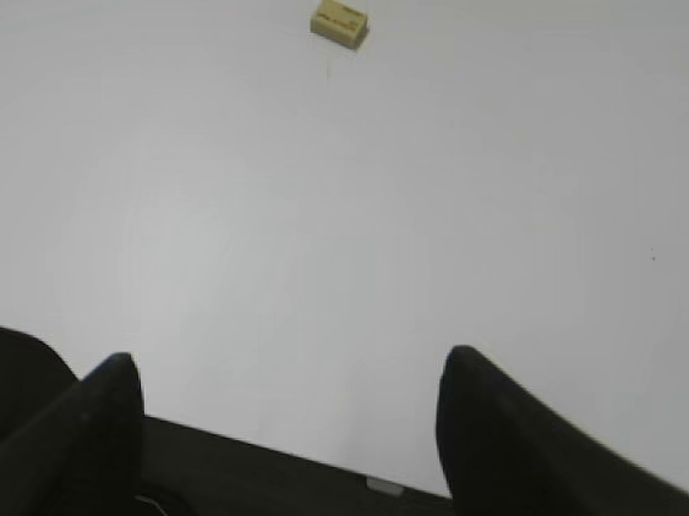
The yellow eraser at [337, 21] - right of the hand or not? Yes
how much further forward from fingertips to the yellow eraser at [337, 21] About 309 millimetres
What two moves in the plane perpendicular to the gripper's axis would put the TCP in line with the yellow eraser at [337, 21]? 33 millimetres to the right, then 59 millimetres up
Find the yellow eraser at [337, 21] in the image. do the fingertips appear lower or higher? Lower
